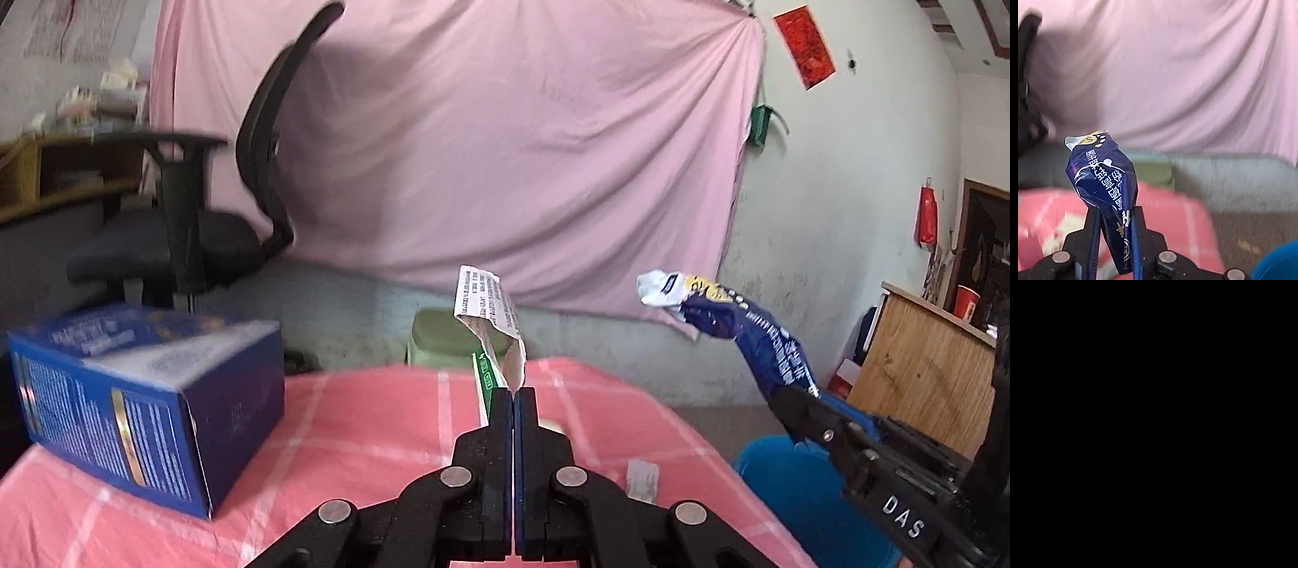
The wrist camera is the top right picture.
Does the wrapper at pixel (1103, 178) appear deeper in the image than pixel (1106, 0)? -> No
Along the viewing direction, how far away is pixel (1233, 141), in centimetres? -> 103.0 cm
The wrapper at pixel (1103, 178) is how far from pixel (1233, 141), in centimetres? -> 99.1 cm
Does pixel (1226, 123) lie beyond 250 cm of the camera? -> No
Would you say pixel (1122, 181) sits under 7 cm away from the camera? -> No
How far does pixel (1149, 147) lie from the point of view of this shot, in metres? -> 1.062 m
